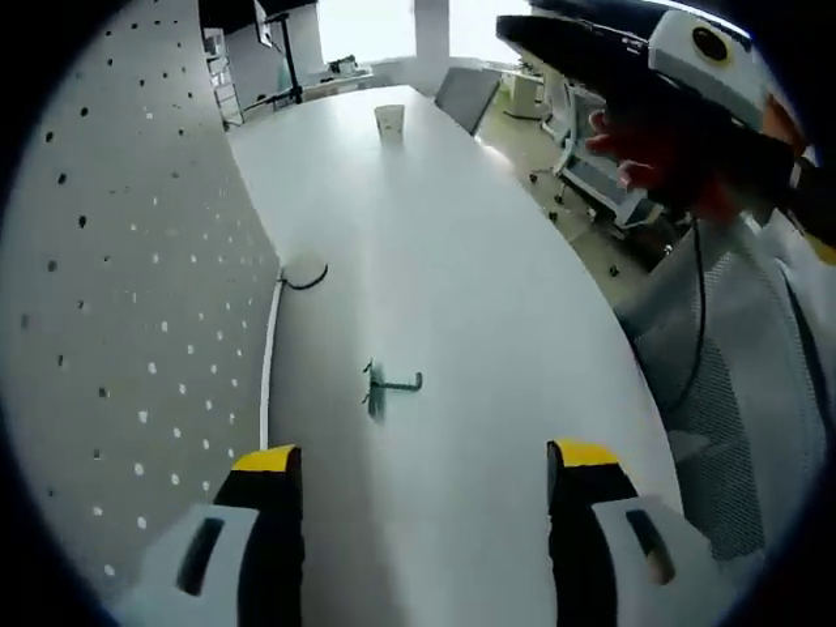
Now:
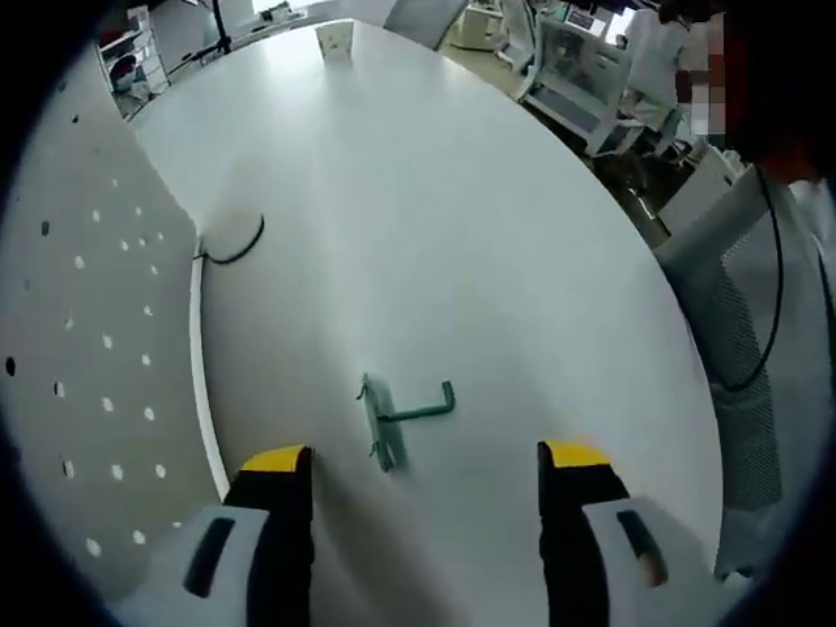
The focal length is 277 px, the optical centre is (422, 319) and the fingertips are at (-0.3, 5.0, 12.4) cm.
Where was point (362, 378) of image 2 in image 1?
[369, 359]
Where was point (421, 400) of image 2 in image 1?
[401, 379]
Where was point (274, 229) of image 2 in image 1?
[335, 271]
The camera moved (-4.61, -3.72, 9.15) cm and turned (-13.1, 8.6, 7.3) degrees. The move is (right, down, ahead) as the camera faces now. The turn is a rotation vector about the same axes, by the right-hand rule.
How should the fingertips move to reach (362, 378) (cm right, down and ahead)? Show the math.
Same point in image 1: (369, 359)
Lens distortion: small
Corrected for the turn = (369, 359) rotated by (13.1, -8.6, -7.3) degrees = (327, 305)
Shift in y = 305 − 378 = -73 px
Pixels from centre = 305 − 319 = -14 px
Depth = (focal length × move down − pixels from centre × move ahead) / shift = (277 × (-3.72) − (-14) × 9.15) / (-73) = (-1030.44 − (-128.1)) / (-73) = -902.34 / (-73) = 12.4 cm
Right of the camera = (x − centre x) × depth / focal length = (362 − 422) × 12.4 / 277 = -2.7 cm
Down from the camera = (y − centre y) × depth / focal length = (378 − 319) × 12.4 / 277 = 2.6 cm
From the fingertips = (right, down, depth) − fingertips = (-2.7, 2.6, 12.4) − (-0.3, 5.0, 12.4) = (-2.4, -2.4, 0.0) cm
Would closing now pinch that exact spot? no
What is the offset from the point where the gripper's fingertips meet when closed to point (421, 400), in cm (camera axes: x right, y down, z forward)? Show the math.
Same point in image 1: (401, 379)
Lens distortion: small
Corrected for the turn = (401, 379) rotated by (13.1, -8.6, -7.3) degrees = (363, 320)
Shift in y = 320 − 400 = -80 px
Pixels from centre = 320 − 319 = 1 px
Depth = (focal length × move down − pixels from centre × move ahead) / shift = (277 × (-3.72) − 1 × 9.15) / (-80) = (-1030.44 − 9.15) / (-80) = -1039.59 / (-80) = 13.0 cm
Right of the camera = (x − centre x) × depth / focal length = (421 − 422) × 13.0 / 277 = 0.0 cm
Down from the camera = (y − centre y) × depth / focal length = (400 − 319) × 13.0 / 277 = 3.8 cm
From the fingertips = (right, down, depth) − fingertips = (0.0, 3.8, 13.0) − (-0.3, 5.0, 12.4) = (0.3, -1.2, 0.6) cm
Would closing now pinch that exact spot? maybe
